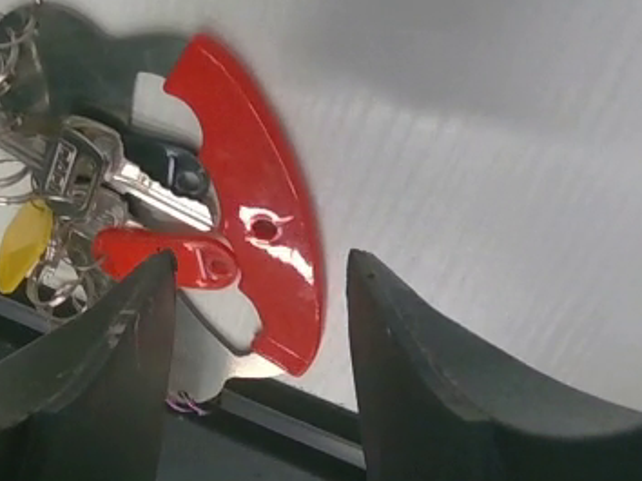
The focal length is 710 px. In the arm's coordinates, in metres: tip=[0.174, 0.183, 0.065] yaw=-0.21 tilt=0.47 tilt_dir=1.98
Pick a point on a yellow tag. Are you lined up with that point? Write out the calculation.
Yellow tag: at (29, 233)
Spot straight below the gripper: (318, 153)
Gap right in the image ≈ -0.090 m
Gap up in the image ≈ -0.034 m
Image right, in the arm's axes = (cos(yaw), sin(yaw)) = (cos(-0.21), sin(-0.21)) = (0.978, -0.208)
Image up, in the arm's axes = (-sin(yaw), cos(yaw)) = (0.208, 0.978)
Move = gap right · image right + gap up · image up = -0.090 · (0.978, -0.208) + (-0.034) · (0.208, 0.978) = (-0.095, -0.015) m
Target = tip + move = (0.174, 0.183) + (-0.095, -0.015) = (0.079, 0.168) m
Distance to move = √((-0.095)² + (-0.015)²) = 0.096 m
Lined up (within 0.02 m)? 0.096 ≥ 0.02, so no
